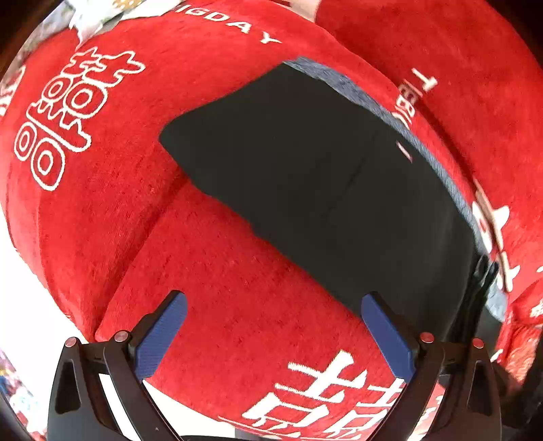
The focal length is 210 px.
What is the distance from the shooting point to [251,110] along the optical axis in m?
0.135

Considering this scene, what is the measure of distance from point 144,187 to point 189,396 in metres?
0.188

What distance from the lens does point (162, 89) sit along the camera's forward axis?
0.458 feet

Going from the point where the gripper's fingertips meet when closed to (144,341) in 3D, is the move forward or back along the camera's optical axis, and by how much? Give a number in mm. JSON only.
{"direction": "back", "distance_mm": 68}

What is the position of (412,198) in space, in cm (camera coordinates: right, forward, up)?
(11.9, 15.0, 2.8)

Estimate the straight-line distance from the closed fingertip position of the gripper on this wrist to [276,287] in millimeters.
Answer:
17

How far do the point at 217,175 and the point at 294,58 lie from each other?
0.198 m

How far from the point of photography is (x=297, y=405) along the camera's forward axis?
14.4cm

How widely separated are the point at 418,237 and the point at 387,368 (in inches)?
5.36

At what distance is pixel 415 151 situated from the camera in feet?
0.508

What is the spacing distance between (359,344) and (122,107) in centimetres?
29.8

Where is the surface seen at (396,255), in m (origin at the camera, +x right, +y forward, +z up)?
(0.098, 0.145, -0.020)

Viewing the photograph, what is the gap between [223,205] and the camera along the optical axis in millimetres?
152

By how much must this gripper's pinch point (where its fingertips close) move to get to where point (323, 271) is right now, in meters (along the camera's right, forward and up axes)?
(0.033, 0.001, 0.008)

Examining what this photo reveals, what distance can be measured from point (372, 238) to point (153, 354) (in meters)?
0.150

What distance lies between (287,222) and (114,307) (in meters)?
0.165

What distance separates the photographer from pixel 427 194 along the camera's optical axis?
15.4 cm

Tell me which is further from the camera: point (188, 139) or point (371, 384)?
point (371, 384)

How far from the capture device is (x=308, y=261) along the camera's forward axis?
13.1 cm

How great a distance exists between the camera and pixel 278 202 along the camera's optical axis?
0.124 meters

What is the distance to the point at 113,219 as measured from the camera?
13.4 centimetres

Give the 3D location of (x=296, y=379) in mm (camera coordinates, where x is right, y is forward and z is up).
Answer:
(19, 143, -123)

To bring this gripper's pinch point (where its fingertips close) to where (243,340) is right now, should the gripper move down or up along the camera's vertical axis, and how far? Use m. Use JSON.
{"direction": "down", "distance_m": 0.046}
